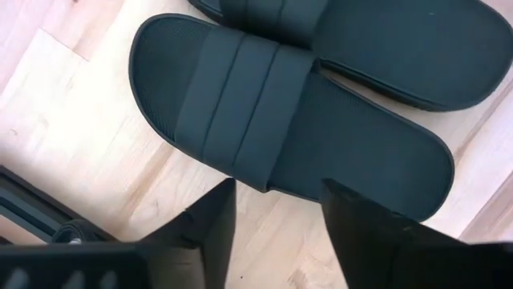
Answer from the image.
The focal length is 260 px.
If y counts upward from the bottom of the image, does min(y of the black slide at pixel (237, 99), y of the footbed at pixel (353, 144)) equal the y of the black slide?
no
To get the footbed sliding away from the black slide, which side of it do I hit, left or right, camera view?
left
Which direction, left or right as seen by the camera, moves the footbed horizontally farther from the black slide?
right
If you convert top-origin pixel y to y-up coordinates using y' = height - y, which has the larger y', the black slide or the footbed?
the black slide
